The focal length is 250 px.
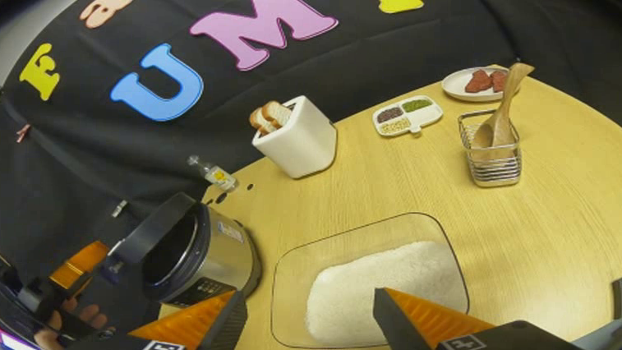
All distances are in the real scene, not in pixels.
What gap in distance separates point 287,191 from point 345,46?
0.534 meters

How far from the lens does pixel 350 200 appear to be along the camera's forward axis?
0.490 metres

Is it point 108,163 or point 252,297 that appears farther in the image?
point 108,163

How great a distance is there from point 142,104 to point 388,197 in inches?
34.98

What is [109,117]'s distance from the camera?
0.695m

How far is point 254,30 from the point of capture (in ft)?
1.974

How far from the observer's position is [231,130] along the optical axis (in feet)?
2.917

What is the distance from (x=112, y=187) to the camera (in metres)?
0.794

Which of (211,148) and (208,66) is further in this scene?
(211,148)

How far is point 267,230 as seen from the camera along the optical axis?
0.573 metres

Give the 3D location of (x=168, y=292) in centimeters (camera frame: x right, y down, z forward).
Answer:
(-23.7, 20.9, 31.1)

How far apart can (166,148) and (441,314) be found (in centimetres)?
101.9

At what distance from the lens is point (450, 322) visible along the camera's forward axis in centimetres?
8.1

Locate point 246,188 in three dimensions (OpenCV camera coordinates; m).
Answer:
(-0.207, 0.047, 0.791)

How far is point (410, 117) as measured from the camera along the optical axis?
546 mm

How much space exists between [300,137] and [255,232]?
0.927 feet

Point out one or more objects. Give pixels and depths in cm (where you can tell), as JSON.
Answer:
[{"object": "wooden spoon", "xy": [503, 112]}, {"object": "divided dish", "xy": [406, 116], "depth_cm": 56.0}, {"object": "white toaster", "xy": [300, 138], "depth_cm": 54.1}, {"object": "wire chopstick holder", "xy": [490, 162]}, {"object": "small bottle", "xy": [218, 176], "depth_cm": 79.0}, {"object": "cooker", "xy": [191, 256], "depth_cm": 34.3}]

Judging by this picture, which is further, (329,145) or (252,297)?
(329,145)
